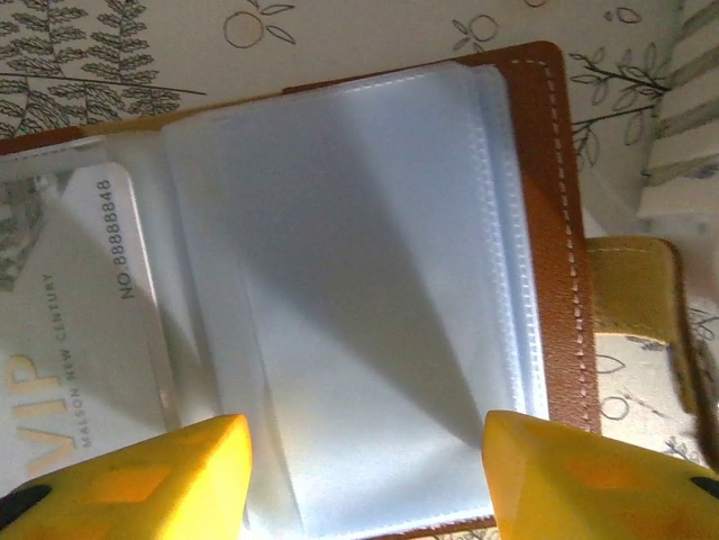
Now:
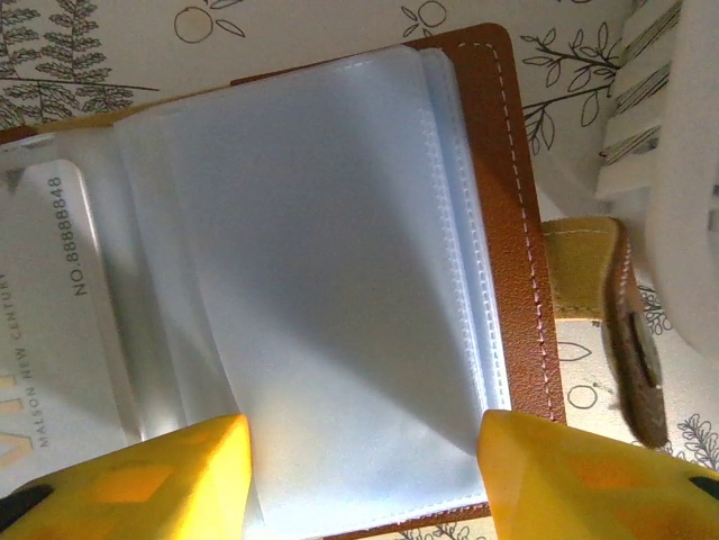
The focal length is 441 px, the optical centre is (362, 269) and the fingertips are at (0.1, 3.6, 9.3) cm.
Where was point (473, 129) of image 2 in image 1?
[523, 146]
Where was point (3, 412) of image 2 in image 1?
[46, 412]
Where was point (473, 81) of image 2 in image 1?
[525, 98]
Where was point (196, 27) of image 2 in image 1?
[245, 32]
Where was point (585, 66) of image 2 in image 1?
[631, 86]
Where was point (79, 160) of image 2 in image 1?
[127, 163]
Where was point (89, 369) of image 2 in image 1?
[133, 371]
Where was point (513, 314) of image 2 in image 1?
[554, 328]
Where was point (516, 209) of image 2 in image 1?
[561, 226]
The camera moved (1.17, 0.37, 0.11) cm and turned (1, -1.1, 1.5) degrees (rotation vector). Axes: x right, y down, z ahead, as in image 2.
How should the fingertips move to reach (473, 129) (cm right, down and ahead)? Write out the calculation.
In image 1: (523, 146)
Lens distortion: small
Corrected for the turn = (523, 146) rotated by (-1, 1.1, -1.5) degrees = (529, 149)
Shift in x = 529 - 473 = 56 px
Pixels from centre = 529 - 362 = 167 px
Depth = (focal length * move right - pixels from centre * move ahead) / shift = (441 * 1.17 - 167 * 0.11) / 56 = (515.97 - 18.37) / 56 = 497.6 / 56 = 8.9 cm
Right of the camera = (x - centre x) * depth / focal length = (473 - 362) * 8.9 / 441 = 2.2 cm
Down from the camera = (y - centre y) * depth / focal length = (129 - 269) * 8.9 / 441 = -2.8 cm
From the fingertips = (right, down, depth) - fingertips = (2.2, -2.8, 8.9) - (0.1, 3.6, 9.3) = (2.1, -6.4, -0.4) cm
Between the fingers? no
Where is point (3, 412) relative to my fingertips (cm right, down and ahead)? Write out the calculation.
In image 1: (46, 412)
Lens distortion: small
Corrected for the turn = (46, 412) rotated by (-1, 1.1, -1.5) degrees = (61, 427)
Shift in x = 61 - 3 = 58 px
Pixels from centre = 61 - 362 = -301 px
Depth = (focal length * move right - pixels from centre * move ahead) / shift = (441 * 1.17 - (-301) * 0.11) / 58 = (515.97 - (-33.11)) / 58 = 549.08 / 58 = 9.5 cm
Right of the camera = (x - centre x) * depth / focal length = (3 - 362) * 9.5 / 441 = -7.7 cm
Down from the camera = (y - centre y) * depth / focal length = (412 - 269) * 9.5 / 441 = 3.1 cm
From the fingertips = (right, down, depth) - fingertips = (-7.7, 3.1, 9.5) - (0.1, 3.6, 9.3) = (-7.8, -0.5, 0.2) cm
Between the fingers? no
